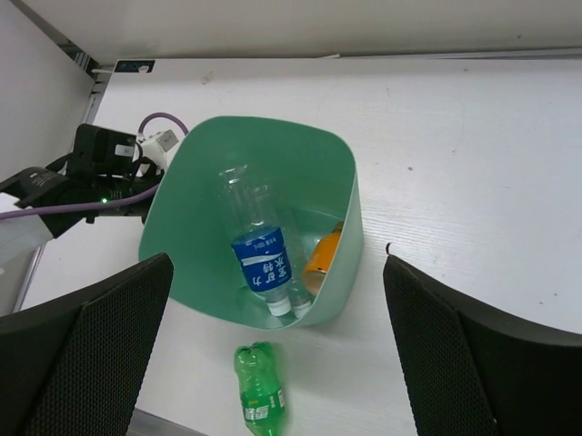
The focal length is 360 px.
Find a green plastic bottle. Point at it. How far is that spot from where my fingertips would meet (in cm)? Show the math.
Where the fingertips would meet: at (276, 263), depth ≈ 14.9 cm
Green plastic bottle: at (255, 365), depth ≈ 50.5 cm
Ahead = object depth - fingertip depth = 50.5 - 14.9 = 35.6 cm
Right of the fingertips ≈ -4.4 cm
Down from the fingertips ≈ 18.6 cm
Straight-line distance = √(ahead² + right² + down²) = √(35.6² + (-4.4)² + 18.6²) = 40.4 cm
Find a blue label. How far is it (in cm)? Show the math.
Location: (261, 254)
Edges: (253, 231), (275, 286)
Apparent span = √((275 - 253)² + (286 - 231)²) = 59 px
Actual span ≈ 7.6 cm
Depth = focal length × actual span / apparent span = 360 × 7.6 / 59 = 46.4 cm
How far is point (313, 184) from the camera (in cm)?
50.4
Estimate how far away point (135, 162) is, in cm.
48.8
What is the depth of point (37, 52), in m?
0.768
